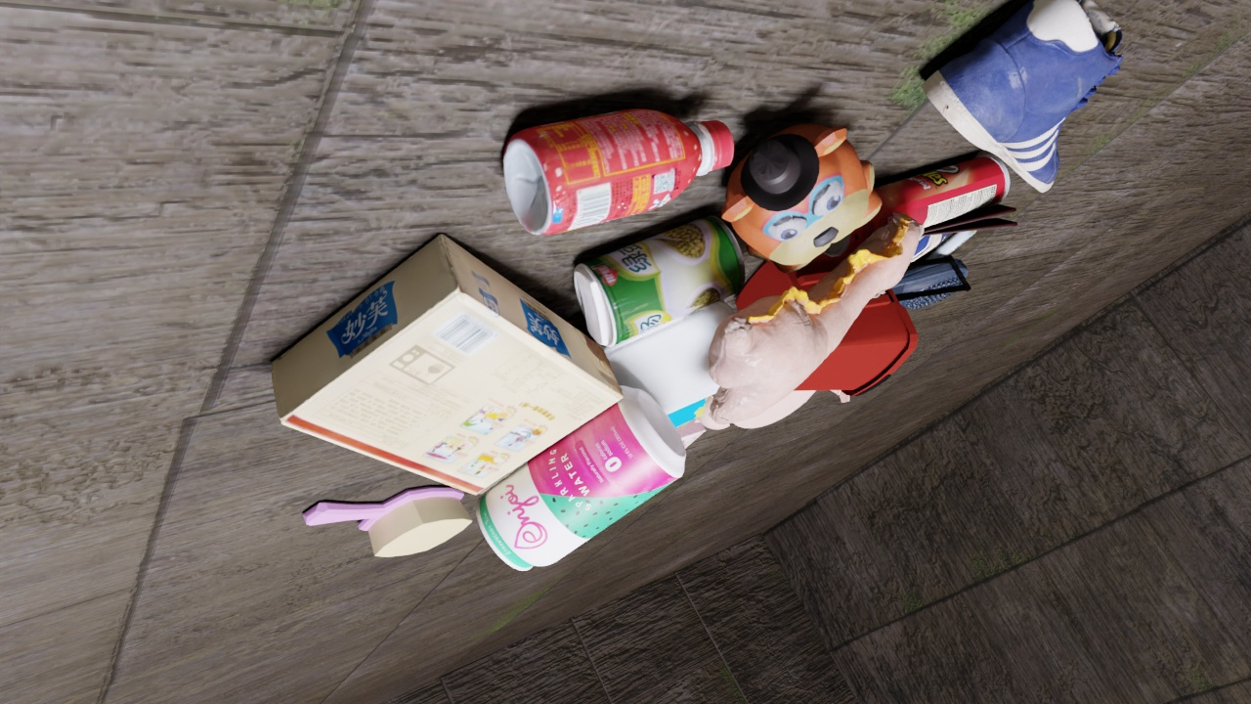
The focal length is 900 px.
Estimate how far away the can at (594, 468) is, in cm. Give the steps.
Edges: (494, 554), (670, 419)
True size ≈ 18.2 cm
Apparent size = √((670 - 494)² + (554 - 419)²) = 222 px
Distance from the camera = focal length · true size / apparent size = 900 · 18.2 / 222 = 73.8 cm
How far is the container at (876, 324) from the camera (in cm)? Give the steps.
Edges: (737, 296), (968, 289)
True size ≈ 23.5 cm
Apparent size = √((968 - 737)² + (296 - 289)²) = 231 px
Distance from the camera = focal length · true size / apparent size = 900 · 23.5 / 231 = 91.6 cm
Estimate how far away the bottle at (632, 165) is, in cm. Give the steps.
Edges: (504, 188), (734, 143)
True size ≈ 13.7 cm
Apparent size = √((734 - 504)² + (188 - 143)²) = 234 px
Distance from the camera = focal length · true size / apparent size = 900 · 13.7 / 234 = 52.7 cm
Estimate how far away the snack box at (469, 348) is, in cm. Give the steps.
Edges: (303, 432), (509, 279)
True size ≈ 18.3 cm
Apparent size = √((509 - 303)² + (432 - 279)²) = 257 px
Distance from the camera = focal length · true size / apparent size = 900 · 18.3 / 257 = 64.1 cm
